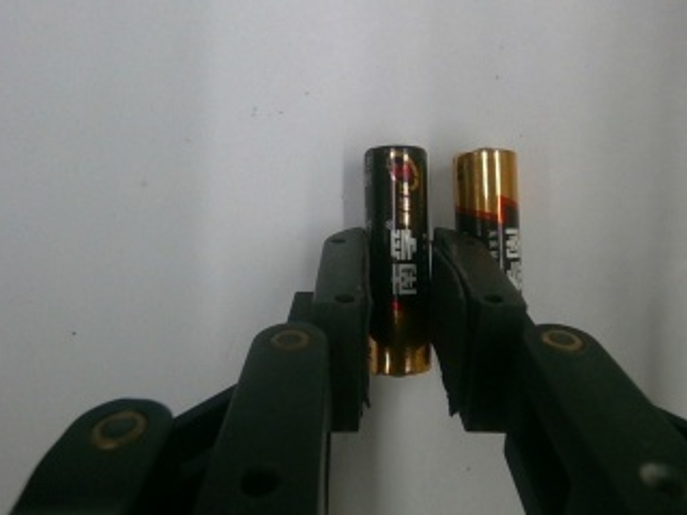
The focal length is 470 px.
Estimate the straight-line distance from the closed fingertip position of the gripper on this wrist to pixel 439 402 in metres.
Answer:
0.03

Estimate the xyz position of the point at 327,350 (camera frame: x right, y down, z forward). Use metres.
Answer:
(-0.002, 0.013, 0.067)

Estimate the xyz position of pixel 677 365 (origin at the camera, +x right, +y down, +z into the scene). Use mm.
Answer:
(86, 28, 116)

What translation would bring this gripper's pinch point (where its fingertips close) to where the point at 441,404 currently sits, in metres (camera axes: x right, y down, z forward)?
(0.011, 0.029, 0.001)

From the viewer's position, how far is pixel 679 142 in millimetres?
116

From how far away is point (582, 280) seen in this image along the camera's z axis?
0.12m

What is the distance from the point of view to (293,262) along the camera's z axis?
11.1cm

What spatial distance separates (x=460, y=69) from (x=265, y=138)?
0.165 ft

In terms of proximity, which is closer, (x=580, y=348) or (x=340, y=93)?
(x=580, y=348)

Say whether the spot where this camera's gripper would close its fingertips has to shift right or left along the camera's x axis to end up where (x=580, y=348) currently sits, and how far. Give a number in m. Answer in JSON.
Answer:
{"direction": "right", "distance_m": 0.021}

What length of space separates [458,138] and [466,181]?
15mm

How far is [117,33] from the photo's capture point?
0.359ft

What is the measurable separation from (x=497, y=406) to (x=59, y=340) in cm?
9.7

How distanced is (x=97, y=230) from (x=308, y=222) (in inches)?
1.91

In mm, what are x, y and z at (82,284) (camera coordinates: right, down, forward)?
(-60, 6, 109)

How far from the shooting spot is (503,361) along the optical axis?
0.07 meters

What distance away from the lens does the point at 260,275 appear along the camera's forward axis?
0.11 meters

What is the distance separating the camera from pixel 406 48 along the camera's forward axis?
4.41 inches

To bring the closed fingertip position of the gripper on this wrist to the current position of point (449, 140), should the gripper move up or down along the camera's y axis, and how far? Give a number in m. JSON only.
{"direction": "up", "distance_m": 0.035}

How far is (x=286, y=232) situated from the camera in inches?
4.38

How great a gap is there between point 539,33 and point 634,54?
25mm

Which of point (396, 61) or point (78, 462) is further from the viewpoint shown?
point (396, 61)

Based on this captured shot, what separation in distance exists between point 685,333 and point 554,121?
6.5cm

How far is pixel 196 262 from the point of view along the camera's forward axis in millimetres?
110
